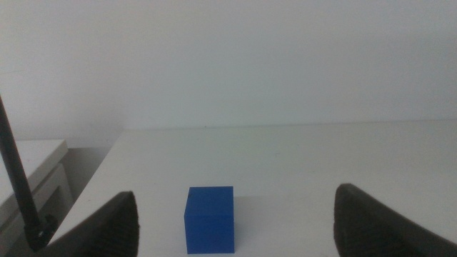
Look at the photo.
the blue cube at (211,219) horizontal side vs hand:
Left
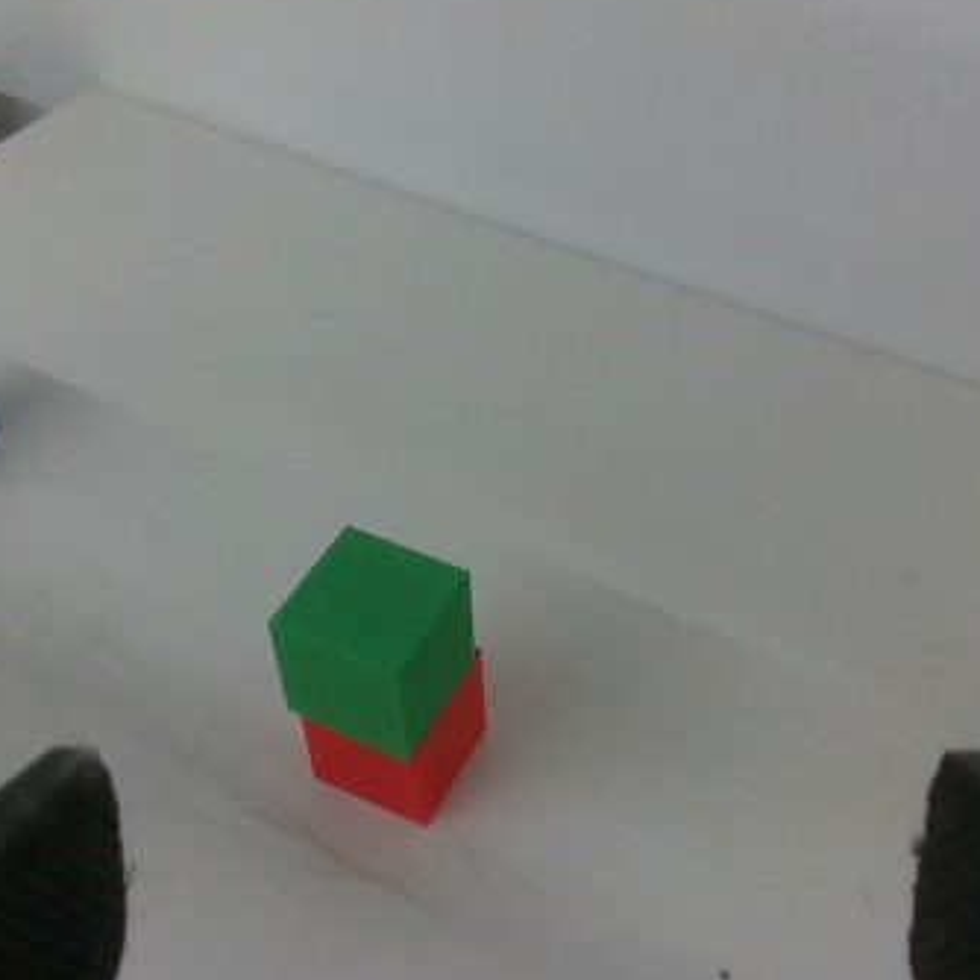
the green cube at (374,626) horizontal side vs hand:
Left
